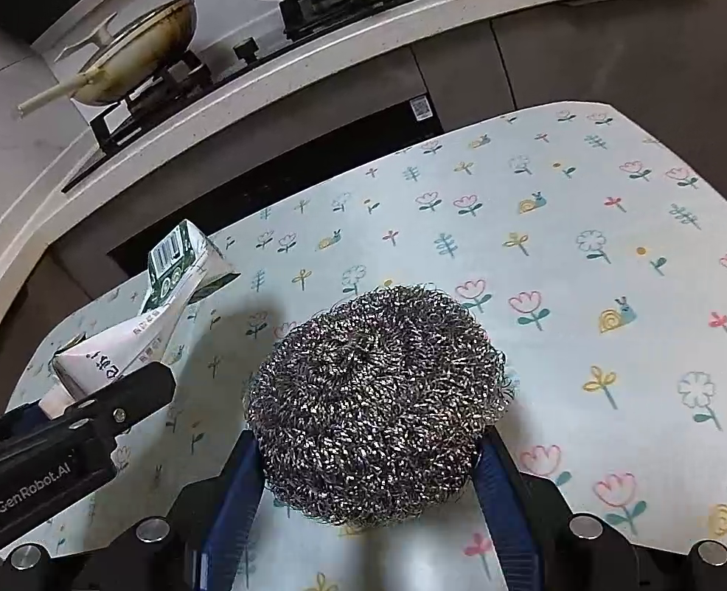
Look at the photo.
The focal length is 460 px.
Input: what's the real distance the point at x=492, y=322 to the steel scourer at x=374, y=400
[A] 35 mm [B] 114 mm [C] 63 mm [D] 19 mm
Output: [B]
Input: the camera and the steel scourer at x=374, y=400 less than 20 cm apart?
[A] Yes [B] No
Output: [A]
